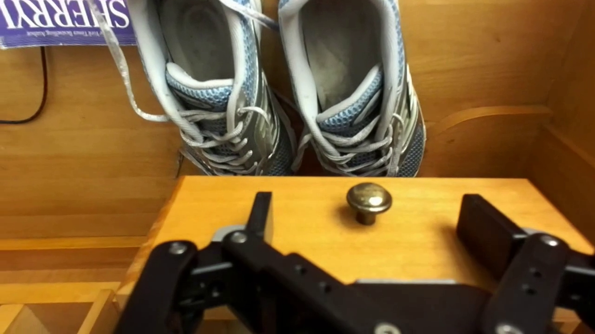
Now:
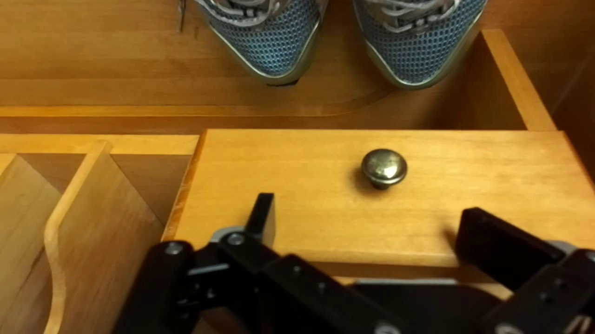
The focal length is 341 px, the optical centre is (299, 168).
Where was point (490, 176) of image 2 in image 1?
hidden
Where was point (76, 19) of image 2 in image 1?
[85, 169]
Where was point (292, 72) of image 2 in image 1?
hidden
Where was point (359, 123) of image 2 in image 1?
hidden
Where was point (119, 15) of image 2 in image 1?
[124, 165]
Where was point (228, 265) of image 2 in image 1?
on the gripper
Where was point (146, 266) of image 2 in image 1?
on the gripper
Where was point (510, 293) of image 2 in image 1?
on the gripper
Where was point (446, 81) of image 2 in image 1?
hidden
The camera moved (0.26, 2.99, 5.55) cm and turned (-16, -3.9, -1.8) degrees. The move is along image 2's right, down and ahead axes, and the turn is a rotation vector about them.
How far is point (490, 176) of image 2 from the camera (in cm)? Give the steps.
In image 1: hidden, so can't triangulate
Depth ≈ 17.6 cm
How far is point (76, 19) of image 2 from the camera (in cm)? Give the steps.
In image 1: (85, 169)
Lens distortion: small
Corrected for the turn = (85, 169) rotated by (16, 3.9, 1.8) degrees = (110, 67)
Parallax in y = 67 - 19 = 48 px
Pixels from centre = 67 - 168 = -101 px
Depth = (focal length * move down - pixels from centre * move ahead) / parallax = (341 * 2.99 - (-101) * 5.55) / 48 = (1019.59 - (-560.55)) / 48 = 1580.14 / 48 = 32.9 cm
